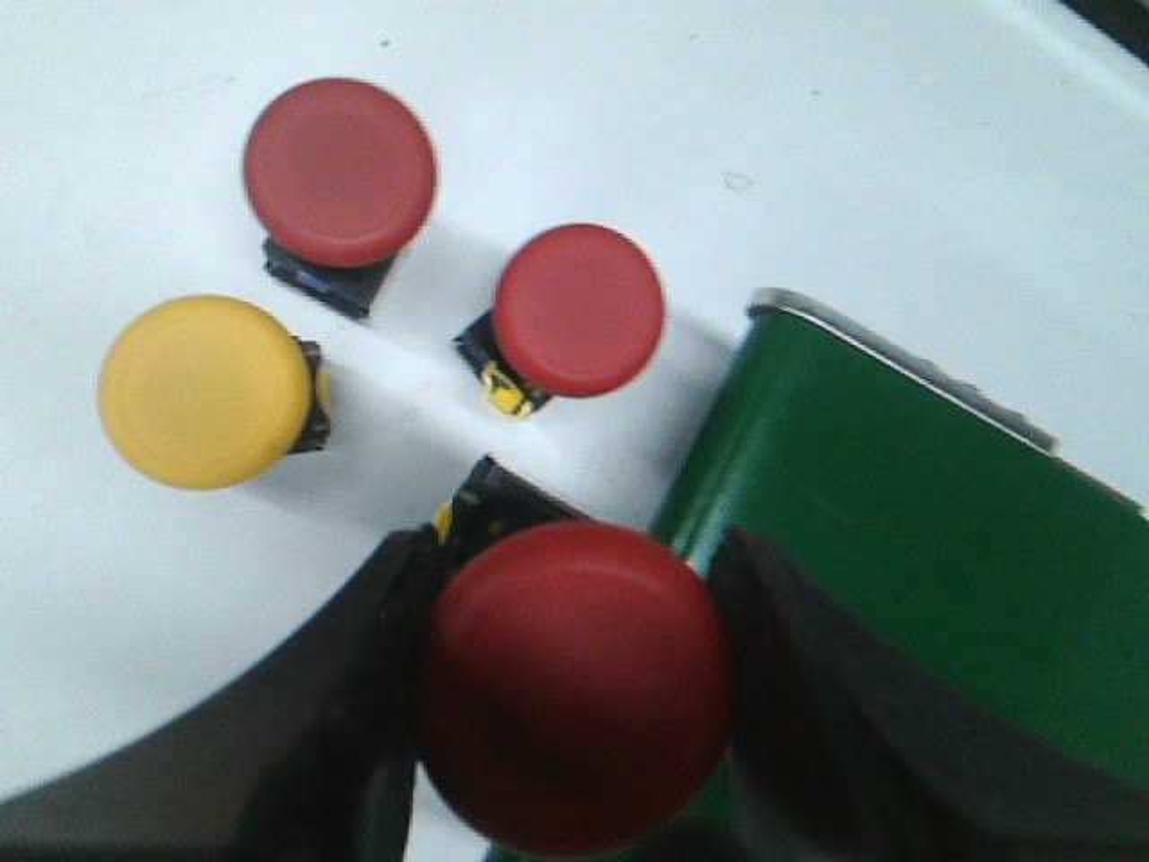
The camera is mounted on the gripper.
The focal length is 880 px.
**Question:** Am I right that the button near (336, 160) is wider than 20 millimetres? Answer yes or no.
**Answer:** yes

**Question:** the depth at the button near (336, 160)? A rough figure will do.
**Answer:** 178 millimetres

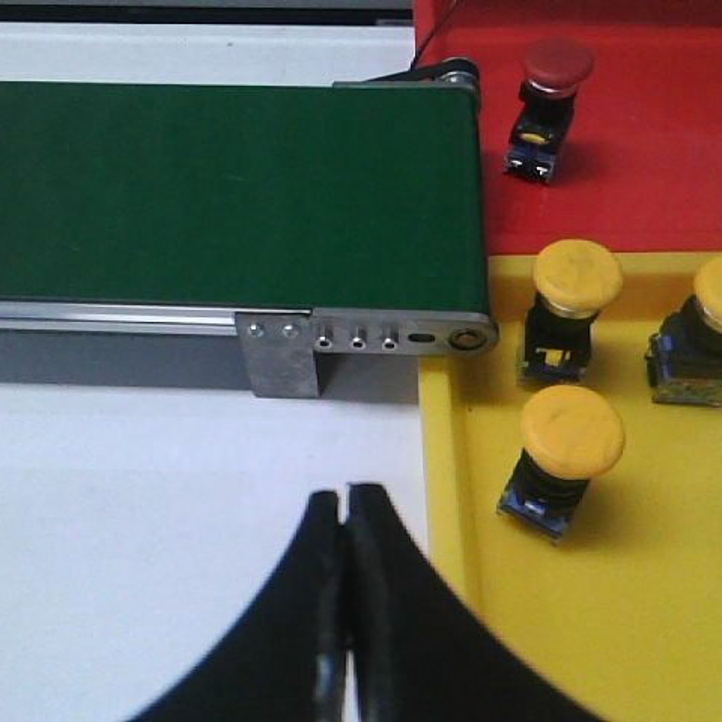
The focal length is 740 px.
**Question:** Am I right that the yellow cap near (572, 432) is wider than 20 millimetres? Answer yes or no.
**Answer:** yes

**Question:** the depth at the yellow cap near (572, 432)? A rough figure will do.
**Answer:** 272 millimetres

